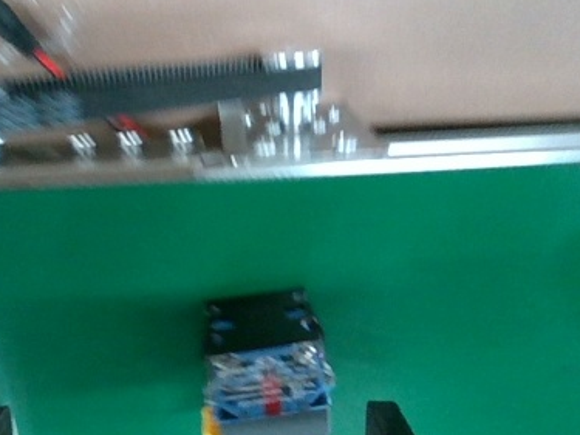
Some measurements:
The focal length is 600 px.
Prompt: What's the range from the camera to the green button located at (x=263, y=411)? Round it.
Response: The depth is 17 centimeters.

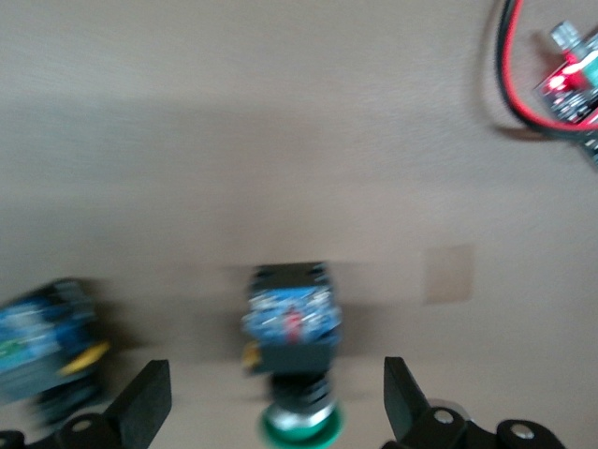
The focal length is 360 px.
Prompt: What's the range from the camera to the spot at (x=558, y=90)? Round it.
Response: The depth is 15 centimeters.

